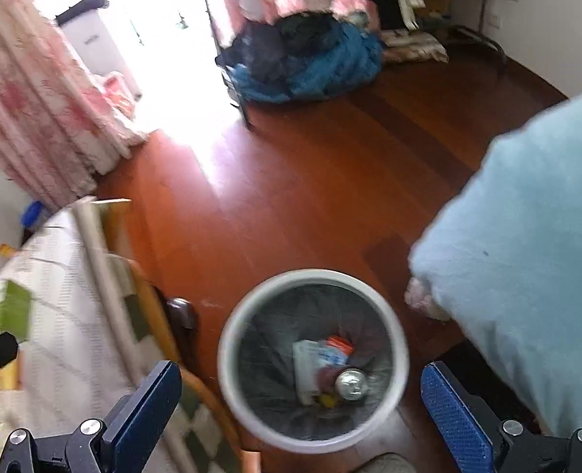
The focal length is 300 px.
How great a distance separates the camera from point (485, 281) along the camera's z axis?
0.181 meters

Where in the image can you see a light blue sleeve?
(569, 265)

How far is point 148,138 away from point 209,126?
335 mm

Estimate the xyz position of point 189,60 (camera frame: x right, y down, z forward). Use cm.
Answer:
(-69.1, -123.5, 172.1)

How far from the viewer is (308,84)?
977 mm

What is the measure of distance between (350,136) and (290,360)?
0.736 m

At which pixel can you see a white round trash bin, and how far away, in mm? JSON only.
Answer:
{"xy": [235, 318], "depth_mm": 405}

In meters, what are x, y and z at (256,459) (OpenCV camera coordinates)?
(-0.072, 0.431, 0.466)

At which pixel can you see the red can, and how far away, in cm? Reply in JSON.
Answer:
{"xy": [349, 384], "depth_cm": 44.1}

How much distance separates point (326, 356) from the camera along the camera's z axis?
559 mm

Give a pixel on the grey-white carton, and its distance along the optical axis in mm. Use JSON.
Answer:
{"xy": [305, 369], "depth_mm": 547}

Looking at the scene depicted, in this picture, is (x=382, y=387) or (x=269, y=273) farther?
(x=269, y=273)

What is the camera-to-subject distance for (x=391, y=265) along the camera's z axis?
696 millimetres

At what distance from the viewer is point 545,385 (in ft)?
0.424

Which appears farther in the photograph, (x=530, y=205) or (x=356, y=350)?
(x=356, y=350)

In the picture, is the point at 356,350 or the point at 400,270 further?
the point at 400,270

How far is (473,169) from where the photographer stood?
808 millimetres

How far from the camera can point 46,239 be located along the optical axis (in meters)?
0.357

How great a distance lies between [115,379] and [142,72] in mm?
2351

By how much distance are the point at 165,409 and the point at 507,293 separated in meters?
0.210

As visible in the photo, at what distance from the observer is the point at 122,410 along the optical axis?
0.225ft
